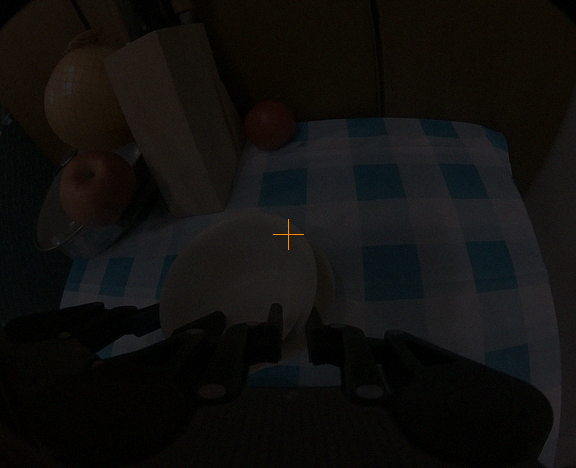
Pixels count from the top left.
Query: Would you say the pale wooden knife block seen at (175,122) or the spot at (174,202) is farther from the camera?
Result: Farther: the spot at (174,202)
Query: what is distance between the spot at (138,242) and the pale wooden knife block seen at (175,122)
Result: 18 cm
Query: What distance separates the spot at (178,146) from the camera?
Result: Approximately 24 cm.
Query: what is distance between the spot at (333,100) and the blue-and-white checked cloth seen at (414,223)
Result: 22 cm
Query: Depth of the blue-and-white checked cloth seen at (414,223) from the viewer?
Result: I'd estimate 25 cm.
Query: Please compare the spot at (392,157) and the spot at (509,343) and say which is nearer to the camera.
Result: The spot at (509,343) is nearer.
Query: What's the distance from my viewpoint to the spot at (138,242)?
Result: Around 32 cm.
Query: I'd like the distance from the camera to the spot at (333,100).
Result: 34 cm, roughly.
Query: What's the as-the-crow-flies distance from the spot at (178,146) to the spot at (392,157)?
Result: 25 cm or so.
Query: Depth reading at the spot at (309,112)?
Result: I'd estimate 36 cm.
